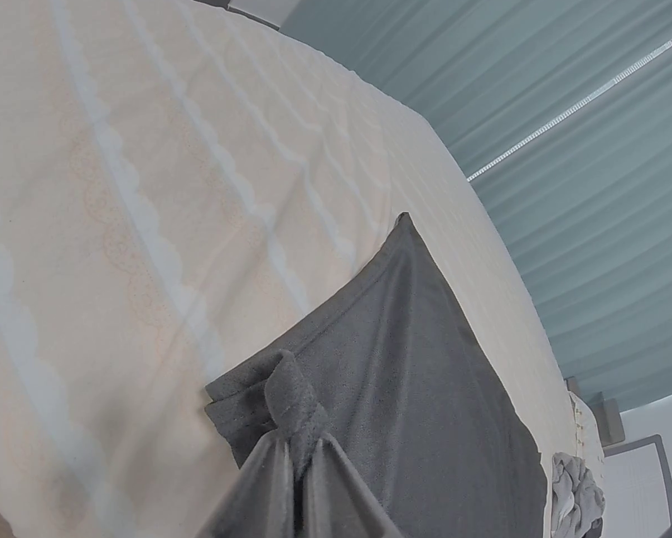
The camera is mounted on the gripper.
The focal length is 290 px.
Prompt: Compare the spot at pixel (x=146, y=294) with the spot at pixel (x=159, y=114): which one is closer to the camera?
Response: That's the spot at pixel (x=146, y=294).

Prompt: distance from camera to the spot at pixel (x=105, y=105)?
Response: Roughly 13.8 centimeters.

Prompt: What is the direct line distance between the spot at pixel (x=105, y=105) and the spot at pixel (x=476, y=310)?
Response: roughly 52.4 centimeters

